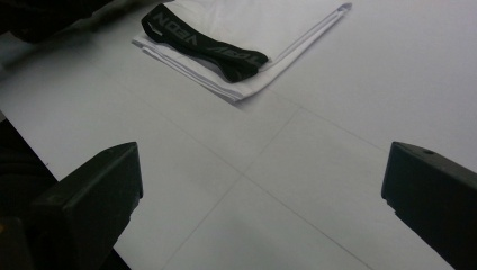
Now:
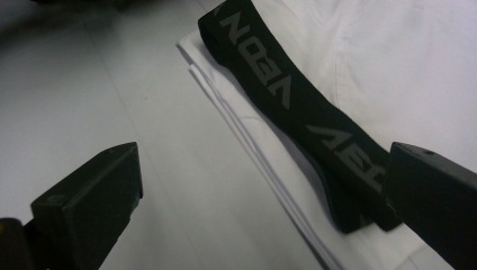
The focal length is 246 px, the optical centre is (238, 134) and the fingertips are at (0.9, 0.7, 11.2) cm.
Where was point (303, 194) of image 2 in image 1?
[212, 76]
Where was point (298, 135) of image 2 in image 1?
[203, 53]
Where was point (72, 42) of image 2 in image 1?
[65, 55]
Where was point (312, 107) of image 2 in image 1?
[207, 42]
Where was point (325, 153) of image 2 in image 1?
[217, 54]
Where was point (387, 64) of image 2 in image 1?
[242, 21]
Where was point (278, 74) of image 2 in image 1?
[188, 35]
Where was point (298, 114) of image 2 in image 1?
[201, 45]
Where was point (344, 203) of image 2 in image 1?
[229, 69]
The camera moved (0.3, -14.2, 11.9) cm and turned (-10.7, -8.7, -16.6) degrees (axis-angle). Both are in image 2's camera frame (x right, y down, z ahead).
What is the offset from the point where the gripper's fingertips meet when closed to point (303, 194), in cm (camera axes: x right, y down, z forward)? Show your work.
Same point in image 1: (212, 76)
Lens distortion: small
Without the rotation = (212, 76) rotated by (10.7, 8.7, 16.6) degrees = (274, 25)
Disparity in y = 25 - 194 = -169 px
Pixels from centre = 25 - 134 = -109 px
Depth = (focal length * move down - pixels from centre * move ahead) / disparity = (246 * (-14.2) - (-109) * 11.9) / (-169) = (-3493.2 - (-1297.1)) / (-169) = -2196.1 / (-169) = 13.0 cm
Right of the camera = (x - centre x) * depth / focal length = (303 - 238) * 13.0 / 246 = 3.4 cm
Down from the camera = (y - centre y) * depth / focal length = (194 - 134) * 13.0 / 246 = 3.2 cm
Offset = (right, down, depth) - fingertips = (3.4, 3.2, 13.0) - (0.9, 0.7, 11.2) = (2.5, 2.5, 1.8) cm
Would the fingertips close on that exact spot? no
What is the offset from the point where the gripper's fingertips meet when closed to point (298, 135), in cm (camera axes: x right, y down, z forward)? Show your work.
Same point in image 1: (203, 53)
Lens distortion: small
Without the rotation = (203, 53) rotated by (10.7, 8.7, 16.6) degrees = (272, -3)
Disparity in y = -3 - 135 = -138 px
Pixels from centre = -3 - 134 = -137 px
Depth = (focal length * move down - pixels from centre * move ahead) / disparity = (246 * (-14.2) - (-137) * 11.9) / (-138) = (-3493.2 - (-1630.3)) / (-138) = -1862.9 / (-138) = 13.5 cm
Right of the camera = (x - centre x) * depth / focal length = (298 - 238) * 13.5 / 246 = 3.3 cm
Down from the camera = (y - centre y) * depth / focal length = (135 - 134) * 13.5 / 246 = 0.1 cm
Offset = (right, down, depth) - fingertips = (3.3, 0.1, 13.5) - (0.9, 0.7, 11.2) = (2.4, -0.6, 2.3) cm
Would the fingertips close on that exact spot? no
